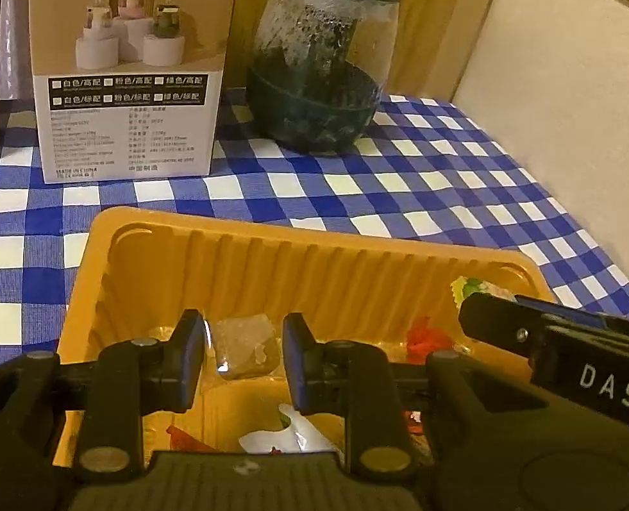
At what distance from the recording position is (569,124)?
49.4 cm

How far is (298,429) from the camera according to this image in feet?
0.721

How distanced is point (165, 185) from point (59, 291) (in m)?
0.126

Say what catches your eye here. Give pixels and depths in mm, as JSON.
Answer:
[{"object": "brown candy", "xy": [245, 346], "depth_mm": 152}]

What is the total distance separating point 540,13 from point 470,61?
135mm

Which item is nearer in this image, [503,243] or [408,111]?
[503,243]

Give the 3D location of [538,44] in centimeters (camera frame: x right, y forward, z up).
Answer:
(28.6, 50.4, 24.8)

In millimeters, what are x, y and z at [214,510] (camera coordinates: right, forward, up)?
(-11, 53, -32)

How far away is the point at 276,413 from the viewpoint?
9.76 inches

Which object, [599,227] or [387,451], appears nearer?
[387,451]

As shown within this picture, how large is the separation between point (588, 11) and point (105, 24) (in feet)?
1.649

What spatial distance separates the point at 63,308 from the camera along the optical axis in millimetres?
250

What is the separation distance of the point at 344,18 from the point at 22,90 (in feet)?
1.004

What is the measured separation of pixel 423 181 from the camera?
1.509 ft

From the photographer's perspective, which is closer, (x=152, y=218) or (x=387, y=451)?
(x=387, y=451)

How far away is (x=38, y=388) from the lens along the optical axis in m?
0.074

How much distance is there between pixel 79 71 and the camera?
26.4 centimetres

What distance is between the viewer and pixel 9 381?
7.6 centimetres
